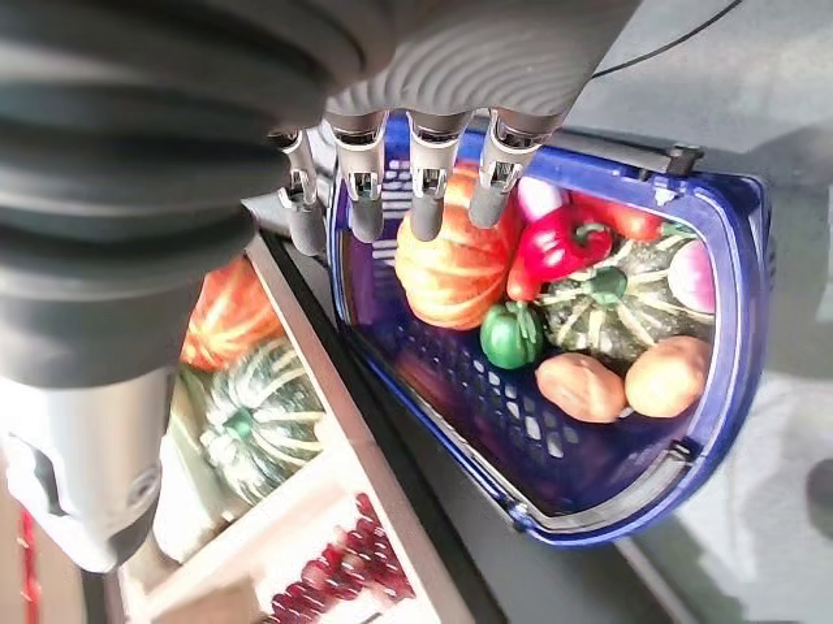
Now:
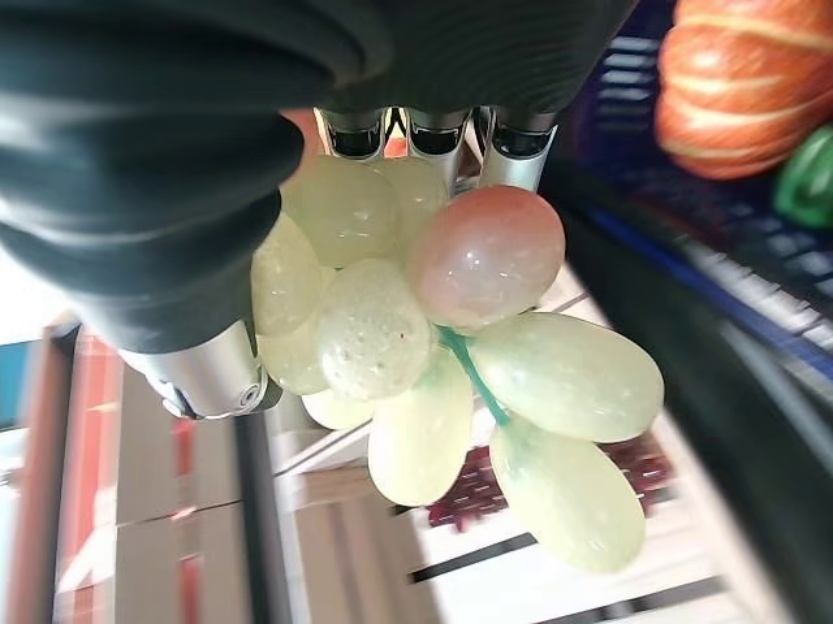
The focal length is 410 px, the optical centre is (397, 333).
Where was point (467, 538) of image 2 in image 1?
out of view
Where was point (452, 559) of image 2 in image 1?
out of view
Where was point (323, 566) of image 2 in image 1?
out of view
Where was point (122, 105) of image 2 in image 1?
on the gripper
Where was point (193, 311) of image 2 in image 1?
on the gripper
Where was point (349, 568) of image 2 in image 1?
out of view
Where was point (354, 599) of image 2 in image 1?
out of view
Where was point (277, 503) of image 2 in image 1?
out of view
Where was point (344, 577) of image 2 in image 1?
out of view
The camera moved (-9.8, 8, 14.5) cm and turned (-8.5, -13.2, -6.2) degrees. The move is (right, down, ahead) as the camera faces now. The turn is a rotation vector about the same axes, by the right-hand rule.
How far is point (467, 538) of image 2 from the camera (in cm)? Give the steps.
In image 1: out of view, so can't triangulate
Depth by eye ≈ 48.0 cm
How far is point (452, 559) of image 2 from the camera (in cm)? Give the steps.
In image 1: out of view, so can't triangulate
Depth by eye ≈ 48.7 cm
